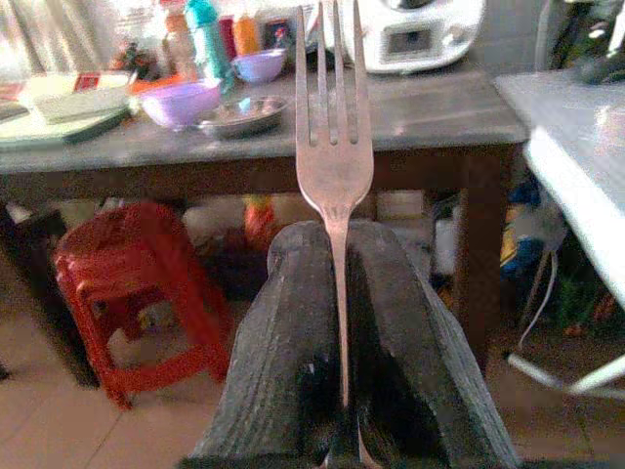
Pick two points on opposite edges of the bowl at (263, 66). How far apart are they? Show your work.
Real span ≈ 13.0 cm
Endpoints: (237, 73), (284, 62)
Apparent span = √((284 - 237)² + (73 - 62)²) = 48 px
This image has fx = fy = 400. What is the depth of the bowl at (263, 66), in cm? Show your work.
Depth = focal length · real span / apparent span = 400 · 13.0 / 48 = 108.3 cm
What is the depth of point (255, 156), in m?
0.579
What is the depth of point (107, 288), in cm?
91.0
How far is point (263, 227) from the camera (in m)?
1.264
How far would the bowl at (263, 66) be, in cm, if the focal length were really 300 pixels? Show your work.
Depth = focal length · real span / apparent span = 300 · 13.0 / 48 = 81.2 cm
